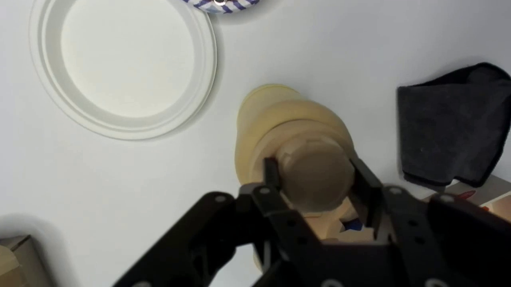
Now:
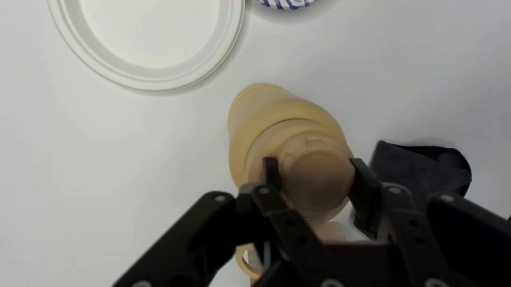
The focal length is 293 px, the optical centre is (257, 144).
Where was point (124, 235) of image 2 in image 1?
hidden
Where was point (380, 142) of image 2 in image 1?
[399, 88]
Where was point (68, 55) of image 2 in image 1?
[84, 134]
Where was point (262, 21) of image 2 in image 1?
[233, 27]
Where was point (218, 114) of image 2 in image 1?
[231, 129]
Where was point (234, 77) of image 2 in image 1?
[230, 90]
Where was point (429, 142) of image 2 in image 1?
[452, 67]
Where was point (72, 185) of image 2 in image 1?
[136, 241]
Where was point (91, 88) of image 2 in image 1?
[115, 153]
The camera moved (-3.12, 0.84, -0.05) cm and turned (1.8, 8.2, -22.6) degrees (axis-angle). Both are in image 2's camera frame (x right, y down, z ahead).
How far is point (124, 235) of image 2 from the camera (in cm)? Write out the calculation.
In image 1: hidden, so can't triangulate
Depth by eye ~ 43.0 cm
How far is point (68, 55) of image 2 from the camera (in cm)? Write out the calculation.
In image 1: (84, 134)
Lens distortion: small
With the camera's turn undone = (84, 134) rotated by (-1.8, -8.2, 22.6) degrees = (42, 62)
Parallax in x = 42 - 68 = -26 px
Pixels from centre = 42 - 257 = -215 px
Depth = (focal length * move right - pixels from centre * move ahead) / parallax = (293 * (-3.12) - (-215) * (-0.05)) / (-26) = (-914.16 - 10.75) / (-26) = -924.91 / (-26) = 35.6 cm
